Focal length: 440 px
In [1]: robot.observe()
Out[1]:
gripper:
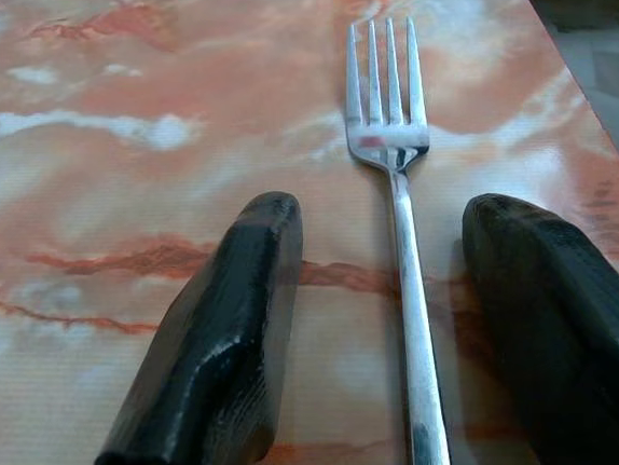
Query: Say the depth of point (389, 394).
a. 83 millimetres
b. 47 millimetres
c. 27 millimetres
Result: a. 83 millimetres
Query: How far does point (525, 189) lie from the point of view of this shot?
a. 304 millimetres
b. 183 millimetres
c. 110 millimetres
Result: c. 110 millimetres
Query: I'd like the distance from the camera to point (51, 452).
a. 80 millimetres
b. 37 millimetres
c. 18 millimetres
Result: a. 80 millimetres
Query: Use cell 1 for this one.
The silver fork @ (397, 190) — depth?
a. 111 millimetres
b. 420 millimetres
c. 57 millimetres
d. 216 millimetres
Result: a. 111 millimetres
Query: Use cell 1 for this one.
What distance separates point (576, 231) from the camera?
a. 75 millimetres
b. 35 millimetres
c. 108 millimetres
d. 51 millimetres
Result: a. 75 millimetres
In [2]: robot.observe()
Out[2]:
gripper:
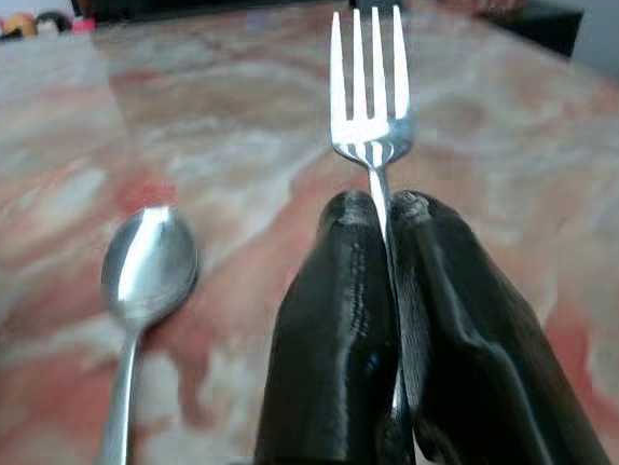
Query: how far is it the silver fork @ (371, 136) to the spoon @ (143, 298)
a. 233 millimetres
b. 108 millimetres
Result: b. 108 millimetres
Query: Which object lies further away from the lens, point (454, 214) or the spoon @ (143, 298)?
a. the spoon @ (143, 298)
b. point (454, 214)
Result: a. the spoon @ (143, 298)
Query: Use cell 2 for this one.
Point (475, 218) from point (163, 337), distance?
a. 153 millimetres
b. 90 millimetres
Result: a. 153 millimetres
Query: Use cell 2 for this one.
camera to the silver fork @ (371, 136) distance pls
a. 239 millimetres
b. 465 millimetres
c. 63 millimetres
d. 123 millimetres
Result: d. 123 millimetres
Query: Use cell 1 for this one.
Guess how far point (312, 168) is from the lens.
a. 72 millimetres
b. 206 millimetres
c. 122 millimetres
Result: c. 122 millimetres
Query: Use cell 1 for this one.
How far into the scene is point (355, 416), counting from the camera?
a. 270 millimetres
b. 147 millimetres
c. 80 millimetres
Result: c. 80 millimetres
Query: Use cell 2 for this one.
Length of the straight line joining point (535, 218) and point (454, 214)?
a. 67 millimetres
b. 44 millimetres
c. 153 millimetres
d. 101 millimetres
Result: c. 153 millimetres
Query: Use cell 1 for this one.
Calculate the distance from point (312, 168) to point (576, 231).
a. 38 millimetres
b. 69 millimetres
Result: b. 69 millimetres
